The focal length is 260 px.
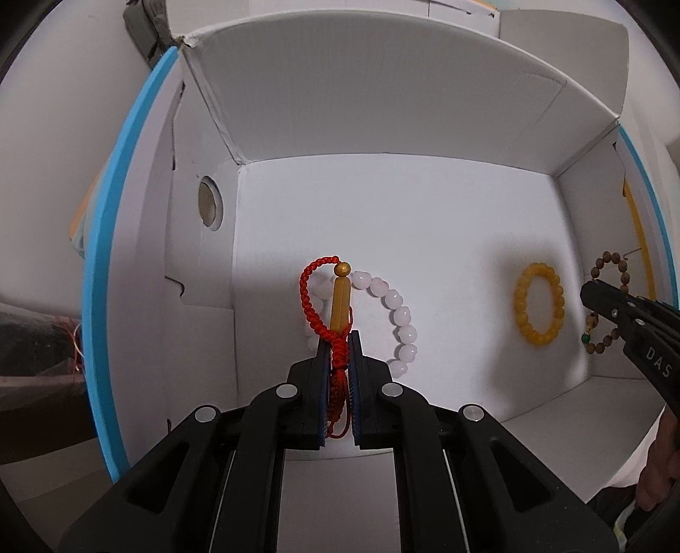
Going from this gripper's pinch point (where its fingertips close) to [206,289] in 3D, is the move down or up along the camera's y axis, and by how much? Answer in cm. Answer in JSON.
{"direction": "up", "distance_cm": 2.9}

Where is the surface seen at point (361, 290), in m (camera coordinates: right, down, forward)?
(0.015, 0.007, 0.166)

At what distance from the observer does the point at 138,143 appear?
0.06 meters

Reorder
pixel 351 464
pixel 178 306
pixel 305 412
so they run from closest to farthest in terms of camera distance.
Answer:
pixel 305 412 → pixel 178 306 → pixel 351 464

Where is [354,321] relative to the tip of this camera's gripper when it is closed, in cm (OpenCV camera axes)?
(1.0, -0.9, 3.2)

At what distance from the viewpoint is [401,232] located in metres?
0.18

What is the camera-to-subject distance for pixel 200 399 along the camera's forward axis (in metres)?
0.10

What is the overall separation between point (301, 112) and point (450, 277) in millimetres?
150

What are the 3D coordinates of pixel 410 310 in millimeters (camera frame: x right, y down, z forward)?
(47, 20, 165)

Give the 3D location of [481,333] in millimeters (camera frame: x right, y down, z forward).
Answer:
(103, 38, 165)

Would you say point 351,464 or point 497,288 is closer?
point 351,464

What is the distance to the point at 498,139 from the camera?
163mm

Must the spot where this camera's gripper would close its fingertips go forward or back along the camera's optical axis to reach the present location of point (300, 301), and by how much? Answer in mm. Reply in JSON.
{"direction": "forward", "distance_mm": 36}

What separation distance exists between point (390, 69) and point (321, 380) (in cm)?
16.0

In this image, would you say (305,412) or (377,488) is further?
(377,488)

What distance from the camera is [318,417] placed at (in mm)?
70

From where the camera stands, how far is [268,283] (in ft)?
0.55

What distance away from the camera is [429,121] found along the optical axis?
15.3 centimetres

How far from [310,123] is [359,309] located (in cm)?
12.8

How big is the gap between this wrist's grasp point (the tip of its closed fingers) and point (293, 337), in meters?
0.04

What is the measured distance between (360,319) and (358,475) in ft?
0.36

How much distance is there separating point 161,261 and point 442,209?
18.3 cm

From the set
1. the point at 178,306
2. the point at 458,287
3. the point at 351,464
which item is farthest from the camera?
the point at 458,287

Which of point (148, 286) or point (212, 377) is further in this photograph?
point (212, 377)

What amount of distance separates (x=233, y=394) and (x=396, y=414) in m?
0.12

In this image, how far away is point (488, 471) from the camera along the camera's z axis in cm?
4.2

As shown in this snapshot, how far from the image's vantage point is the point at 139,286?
69 millimetres
